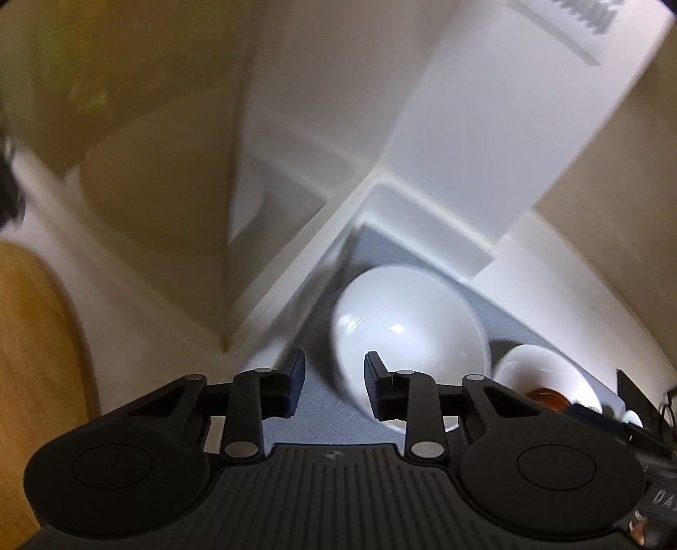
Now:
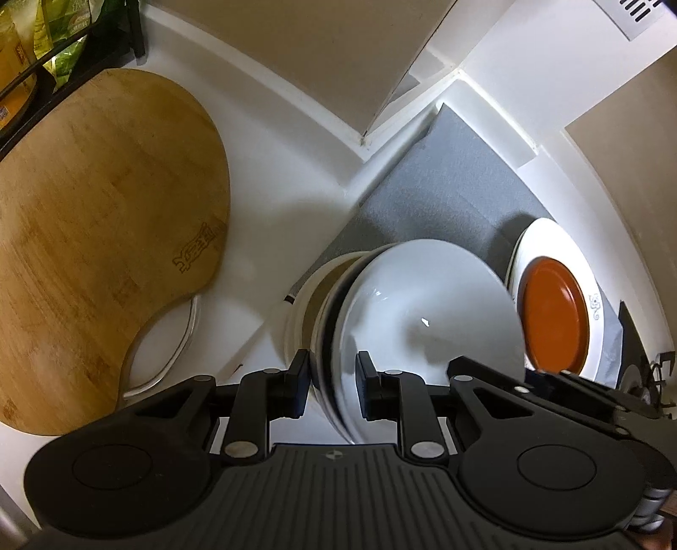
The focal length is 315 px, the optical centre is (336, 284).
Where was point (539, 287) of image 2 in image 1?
hidden
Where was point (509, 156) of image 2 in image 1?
[460, 267]
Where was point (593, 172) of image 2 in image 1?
[566, 244]
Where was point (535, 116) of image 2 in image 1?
[489, 208]
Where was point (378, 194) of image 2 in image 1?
hidden
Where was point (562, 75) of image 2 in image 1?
[516, 140]
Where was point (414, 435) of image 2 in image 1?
on the gripper
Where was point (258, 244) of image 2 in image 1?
hidden
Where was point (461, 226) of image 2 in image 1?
hidden
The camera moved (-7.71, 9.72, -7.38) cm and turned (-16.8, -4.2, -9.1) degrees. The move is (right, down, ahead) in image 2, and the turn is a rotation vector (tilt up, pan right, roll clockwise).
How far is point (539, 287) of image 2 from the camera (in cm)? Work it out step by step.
Match in image 1: hidden, so can't triangulate
Depth ≈ 31.6 cm
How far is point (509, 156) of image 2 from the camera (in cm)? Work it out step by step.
Match in image 1: (460, 267)
Lens distortion: too large to triangulate
Depth ≈ 37.3 cm
